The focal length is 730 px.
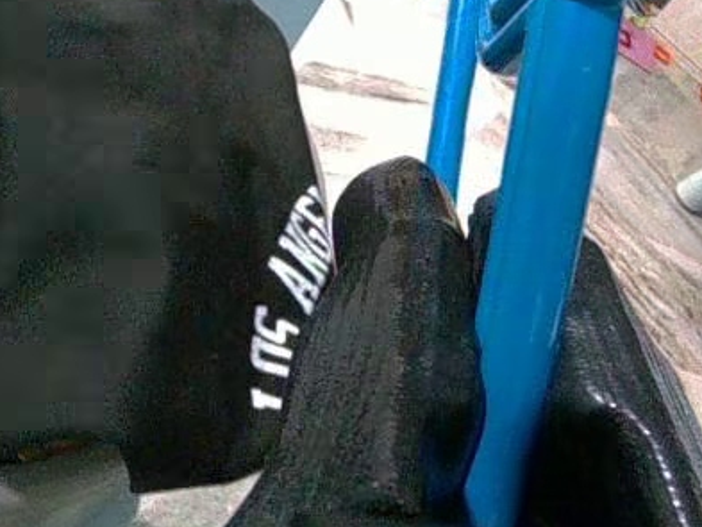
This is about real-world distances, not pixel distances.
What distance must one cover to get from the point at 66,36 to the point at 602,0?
218 mm

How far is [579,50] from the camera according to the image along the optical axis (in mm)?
59

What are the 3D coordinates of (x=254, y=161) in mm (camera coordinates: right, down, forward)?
(-38, -40, 291)

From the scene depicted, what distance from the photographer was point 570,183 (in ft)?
0.197

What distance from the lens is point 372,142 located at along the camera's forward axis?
127.8cm

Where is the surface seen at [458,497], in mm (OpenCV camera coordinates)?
(9, 19, 62)

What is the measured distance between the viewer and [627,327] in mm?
67

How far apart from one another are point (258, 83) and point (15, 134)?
0.120 meters

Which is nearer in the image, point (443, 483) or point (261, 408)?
point (443, 483)

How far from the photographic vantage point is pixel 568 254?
2.42 inches

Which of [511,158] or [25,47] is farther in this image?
[25,47]

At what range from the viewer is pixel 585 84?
59 mm

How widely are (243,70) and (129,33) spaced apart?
0.064m

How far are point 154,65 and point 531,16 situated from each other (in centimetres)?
21.9

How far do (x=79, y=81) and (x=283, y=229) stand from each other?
92 mm

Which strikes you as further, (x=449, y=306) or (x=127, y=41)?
(x=127, y=41)

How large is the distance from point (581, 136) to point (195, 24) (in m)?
0.259

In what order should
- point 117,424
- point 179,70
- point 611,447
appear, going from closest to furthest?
1. point 611,447
2. point 117,424
3. point 179,70

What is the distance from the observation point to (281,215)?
0.291 m

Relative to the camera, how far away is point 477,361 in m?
0.063

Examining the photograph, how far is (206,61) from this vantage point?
28.5 centimetres

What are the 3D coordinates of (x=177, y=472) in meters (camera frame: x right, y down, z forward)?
(-0.051, 0.062, 0.228)

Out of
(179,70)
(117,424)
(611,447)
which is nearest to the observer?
(611,447)
